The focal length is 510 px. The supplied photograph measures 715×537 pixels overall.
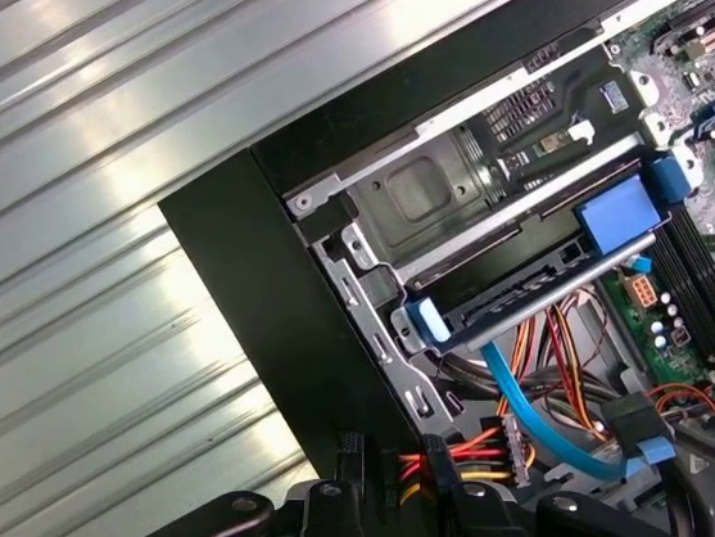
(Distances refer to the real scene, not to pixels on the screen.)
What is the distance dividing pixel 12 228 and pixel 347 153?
0.284 m

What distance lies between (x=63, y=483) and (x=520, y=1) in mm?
387

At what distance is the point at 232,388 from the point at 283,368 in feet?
0.627

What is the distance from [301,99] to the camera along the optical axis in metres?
0.343

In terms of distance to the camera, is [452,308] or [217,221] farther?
[452,308]

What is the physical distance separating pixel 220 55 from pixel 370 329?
0.829 feet

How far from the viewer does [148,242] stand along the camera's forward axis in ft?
1.126

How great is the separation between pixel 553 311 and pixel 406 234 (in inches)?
4.23

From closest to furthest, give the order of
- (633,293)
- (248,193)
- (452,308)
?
(248,193) < (452,308) < (633,293)

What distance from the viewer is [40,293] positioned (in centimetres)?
34.1

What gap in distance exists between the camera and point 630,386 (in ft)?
1.116

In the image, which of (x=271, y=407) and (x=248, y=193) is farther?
(x=271, y=407)

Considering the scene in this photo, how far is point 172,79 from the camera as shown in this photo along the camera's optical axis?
34.0 centimetres

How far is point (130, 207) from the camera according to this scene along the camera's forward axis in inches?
13.48

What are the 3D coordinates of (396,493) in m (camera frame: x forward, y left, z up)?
(0.167, -0.013, -0.074)

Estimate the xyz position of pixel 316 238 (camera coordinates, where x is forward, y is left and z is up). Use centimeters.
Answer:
(17.4, 1.4, 1.0)

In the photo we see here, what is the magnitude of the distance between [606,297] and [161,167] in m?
0.315

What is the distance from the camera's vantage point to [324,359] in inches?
6.76

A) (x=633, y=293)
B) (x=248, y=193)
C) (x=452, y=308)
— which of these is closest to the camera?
(x=248, y=193)

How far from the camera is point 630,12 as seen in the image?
0.581ft

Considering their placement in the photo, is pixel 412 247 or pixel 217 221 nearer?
pixel 217 221

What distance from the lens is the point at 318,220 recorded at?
17.4cm

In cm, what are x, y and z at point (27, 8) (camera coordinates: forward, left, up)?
(33.4, 21.9, 17.2)
